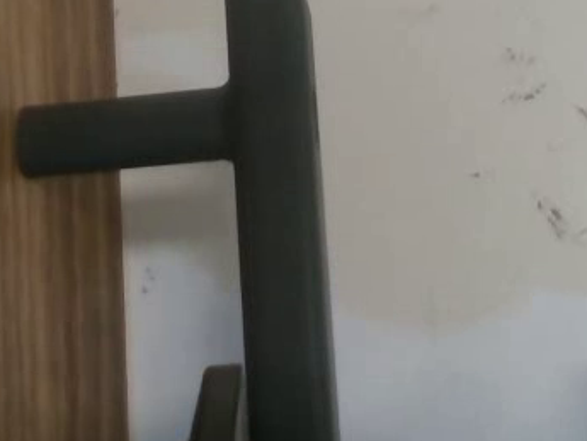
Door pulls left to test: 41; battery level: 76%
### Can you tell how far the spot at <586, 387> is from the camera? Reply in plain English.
The camera sees the spot at <586, 387> at a depth of 23.0 centimetres.

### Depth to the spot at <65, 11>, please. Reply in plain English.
In camera coordinates, the spot at <65, 11> has a depth of 22.6 centimetres.

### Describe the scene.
A dark bar with a side post runs up the middle of the view. Brown wood grain is on the left, and a pale surface with dark scuff marks fills the right.

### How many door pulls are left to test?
41 door pulls

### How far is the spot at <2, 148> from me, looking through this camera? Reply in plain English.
The depth of the spot at <2, 148> is 18.6 centimetres.

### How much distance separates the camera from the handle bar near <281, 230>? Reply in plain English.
Seen from the camera, the handle bar near <281, 230> lies at a depth of 17.5 centimetres.

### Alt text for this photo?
Close-up of a dark bar handle in front of a pale, scuffed surface and a strip of wood grain.

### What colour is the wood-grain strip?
Brown

